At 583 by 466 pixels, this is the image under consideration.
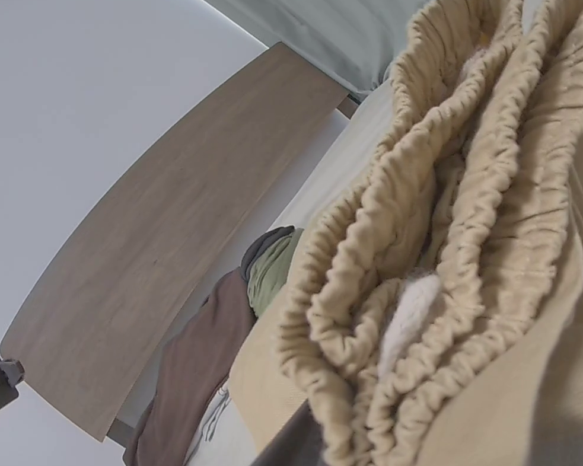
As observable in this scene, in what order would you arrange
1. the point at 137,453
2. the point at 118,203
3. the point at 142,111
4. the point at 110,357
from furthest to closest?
the point at 142,111, the point at 118,203, the point at 110,357, the point at 137,453

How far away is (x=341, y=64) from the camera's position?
115.6cm

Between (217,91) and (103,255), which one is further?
(217,91)

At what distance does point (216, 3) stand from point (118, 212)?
0.990 m

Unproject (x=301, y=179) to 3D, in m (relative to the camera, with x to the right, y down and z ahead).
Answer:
(0.032, -0.191, 1.099)

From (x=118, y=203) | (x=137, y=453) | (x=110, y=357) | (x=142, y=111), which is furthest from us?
(x=142, y=111)

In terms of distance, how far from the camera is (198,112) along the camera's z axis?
3.461 ft

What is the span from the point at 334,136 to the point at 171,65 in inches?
28.46

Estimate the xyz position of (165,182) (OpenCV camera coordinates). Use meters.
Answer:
(-0.402, -0.152, 0.966)

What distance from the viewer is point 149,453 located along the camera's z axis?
375 mm

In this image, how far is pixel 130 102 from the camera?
41.55 inches

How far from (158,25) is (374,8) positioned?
911 mm

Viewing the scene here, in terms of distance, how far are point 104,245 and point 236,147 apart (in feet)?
1.698

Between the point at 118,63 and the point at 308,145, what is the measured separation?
0.827 metres

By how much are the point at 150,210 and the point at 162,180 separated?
0.101 m

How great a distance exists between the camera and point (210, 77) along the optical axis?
1167 millimetres

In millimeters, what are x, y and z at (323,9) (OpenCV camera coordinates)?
(77, -844, 998)

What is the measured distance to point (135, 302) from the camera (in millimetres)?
856

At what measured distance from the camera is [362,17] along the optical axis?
0.941 m

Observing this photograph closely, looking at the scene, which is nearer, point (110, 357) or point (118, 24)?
point (110, 357)

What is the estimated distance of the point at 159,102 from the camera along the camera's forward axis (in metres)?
1.086

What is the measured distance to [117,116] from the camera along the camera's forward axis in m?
1.033
